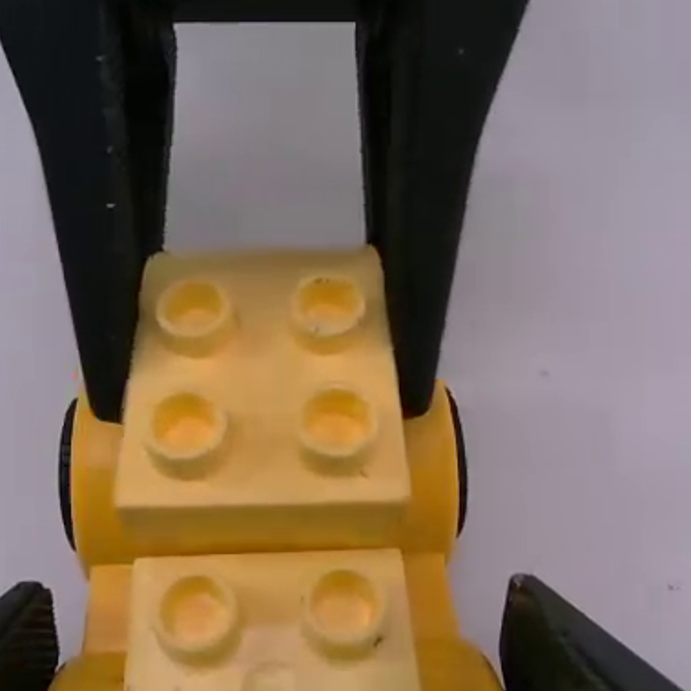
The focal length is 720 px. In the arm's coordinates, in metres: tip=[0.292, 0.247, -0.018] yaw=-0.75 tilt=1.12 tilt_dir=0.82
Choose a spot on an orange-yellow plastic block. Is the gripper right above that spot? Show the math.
Orange-yellow plastic block: at (274, 664)
Going straight down, the gripper lands at: (275, 620)
Gap right in the picture: about 0.000 m
Gap up in the picture: about -0.011 m
Picture right, in the arm's axes = (cos(yaw), sin(yaw)) = (cos(-0.75), sin(-0.75)) = (0.732, -0.682)
Picture up, in the arm's axes = (-sin(yaw), cos(yaw)) = (0.682, 0.732)
Move = gap right * picture right + gap up * picture up = 0.000 * (0.732, -0.682) + (-0.011) * (0.682, 0.732) = (-0.008, -0.008) m
Goal = tip + move = (0.292, 0.247) + (-0.008, -0.008) = (0.284, 0.239) m
Length of the move = sqrt((-0.008)^2 + (-0.008)^2) = 0.011 m
Lined up (within 0.02 m)? 0.011 < 0.02, so yes
